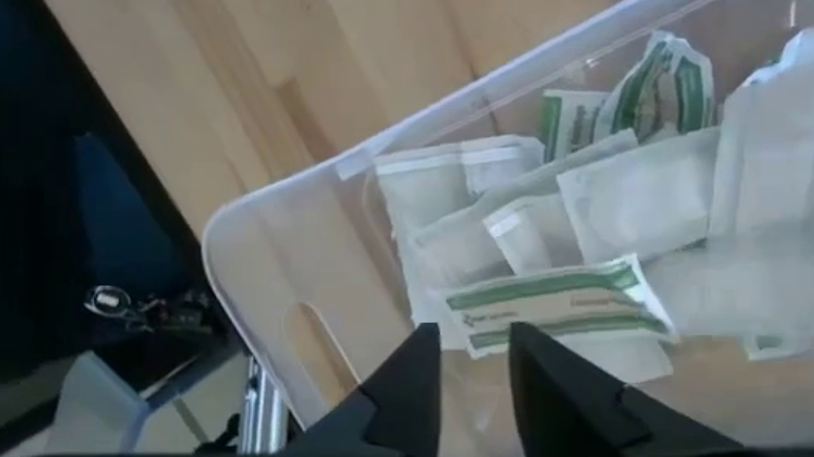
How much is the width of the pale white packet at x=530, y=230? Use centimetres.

Around 2.7 cm

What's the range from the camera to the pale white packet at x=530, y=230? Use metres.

Around 0.183 m

